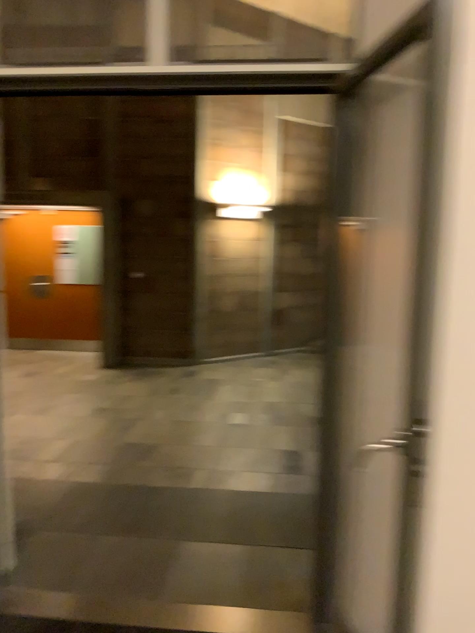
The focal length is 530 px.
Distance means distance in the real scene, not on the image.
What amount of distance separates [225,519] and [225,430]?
1.52 m

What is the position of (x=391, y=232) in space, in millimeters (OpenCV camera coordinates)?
(527, -284, 1831)

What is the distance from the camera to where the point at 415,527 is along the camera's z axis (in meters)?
1.46

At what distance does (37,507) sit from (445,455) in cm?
248

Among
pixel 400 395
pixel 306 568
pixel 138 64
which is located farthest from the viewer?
pixel 306 568

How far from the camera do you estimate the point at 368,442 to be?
6.33ft

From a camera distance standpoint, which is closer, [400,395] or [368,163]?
[400,395]

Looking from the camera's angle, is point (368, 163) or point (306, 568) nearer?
point (368, 163)

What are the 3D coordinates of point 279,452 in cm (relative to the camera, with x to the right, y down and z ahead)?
(31, 104, 399)

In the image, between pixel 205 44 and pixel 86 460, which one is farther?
pixel 86 460

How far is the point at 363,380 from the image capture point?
6.38 feet

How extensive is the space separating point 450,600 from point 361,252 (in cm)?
114

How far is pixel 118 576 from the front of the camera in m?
2.44

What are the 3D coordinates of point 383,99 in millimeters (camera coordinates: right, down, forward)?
(497, -740, 1814)

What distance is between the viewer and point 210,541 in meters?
2.75

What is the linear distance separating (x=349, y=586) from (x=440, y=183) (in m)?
1.61

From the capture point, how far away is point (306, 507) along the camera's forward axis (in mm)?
3109

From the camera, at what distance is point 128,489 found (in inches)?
131

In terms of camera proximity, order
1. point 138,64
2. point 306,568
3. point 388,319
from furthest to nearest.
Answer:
point 306,568, point 138,64, point 388,319

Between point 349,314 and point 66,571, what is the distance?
5.83 feet

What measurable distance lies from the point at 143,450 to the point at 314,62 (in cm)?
305

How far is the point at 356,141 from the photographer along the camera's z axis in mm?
1857

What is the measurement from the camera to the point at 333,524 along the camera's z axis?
219 cm
